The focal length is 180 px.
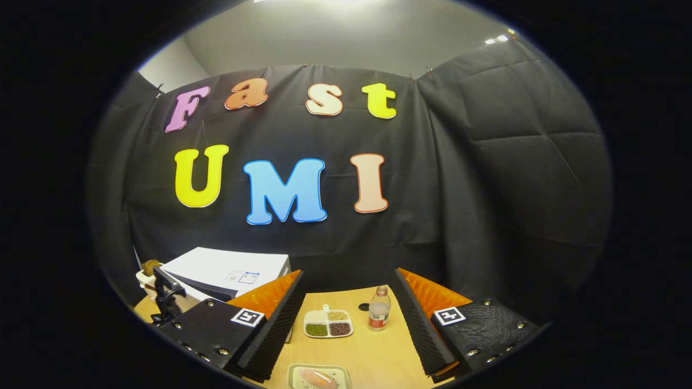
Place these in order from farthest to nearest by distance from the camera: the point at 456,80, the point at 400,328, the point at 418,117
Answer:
1. the point at 418,117
2. the point at 456,80
3. the point at 400,328

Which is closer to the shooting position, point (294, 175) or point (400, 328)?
point (400, 328)

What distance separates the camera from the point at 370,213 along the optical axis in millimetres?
761

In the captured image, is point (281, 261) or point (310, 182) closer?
point (281, 261)

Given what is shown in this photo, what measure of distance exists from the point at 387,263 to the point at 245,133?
3.070ft

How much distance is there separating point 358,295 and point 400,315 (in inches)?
7.85

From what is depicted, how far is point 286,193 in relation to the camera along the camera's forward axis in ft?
2.245

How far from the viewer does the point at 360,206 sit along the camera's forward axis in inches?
29.54

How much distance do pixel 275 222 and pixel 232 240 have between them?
0.735 ft

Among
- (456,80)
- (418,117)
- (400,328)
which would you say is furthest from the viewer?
(418,117)

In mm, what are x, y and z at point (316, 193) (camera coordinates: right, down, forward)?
(-119, -4, 712)

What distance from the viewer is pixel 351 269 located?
29.00 inches

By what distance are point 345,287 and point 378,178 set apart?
23.42 inches

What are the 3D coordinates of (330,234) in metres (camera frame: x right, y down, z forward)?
(-0.067, 0.192, 0.723)

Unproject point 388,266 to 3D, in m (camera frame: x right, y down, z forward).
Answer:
(0.205, 0.395, 0.775)

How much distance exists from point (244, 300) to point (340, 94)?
89.9 cm

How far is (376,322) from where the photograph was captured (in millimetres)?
362

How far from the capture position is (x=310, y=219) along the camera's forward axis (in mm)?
708

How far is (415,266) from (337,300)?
44.6 cm

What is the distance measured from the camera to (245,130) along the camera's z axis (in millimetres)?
628

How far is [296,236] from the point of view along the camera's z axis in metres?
0.692

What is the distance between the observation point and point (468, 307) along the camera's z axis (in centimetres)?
5.9
